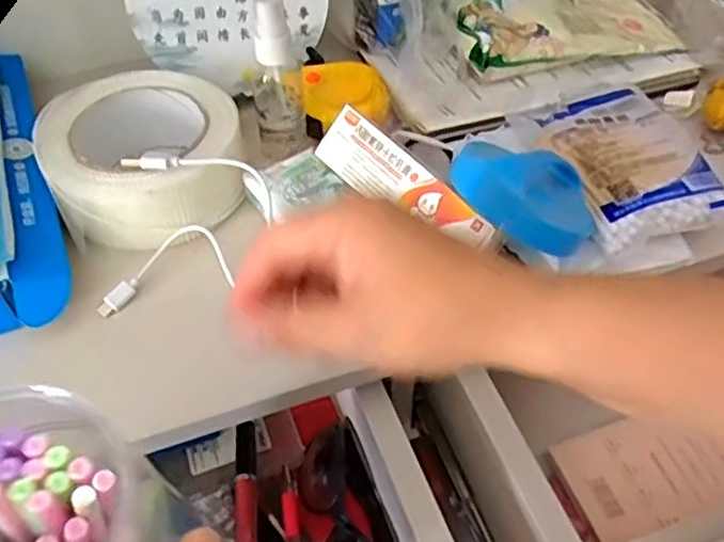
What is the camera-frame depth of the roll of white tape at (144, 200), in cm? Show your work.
Opposite edges: (34, 154), (244, 154)
Physical size across the view ≈ 14.0 cm
Size in pixels = 244 − 34 = 210 px
Focal length ≈ 690 px
Distance = focal length × physical size / size in pixels = 690 × 14.0 / 210 = 46.0 cm
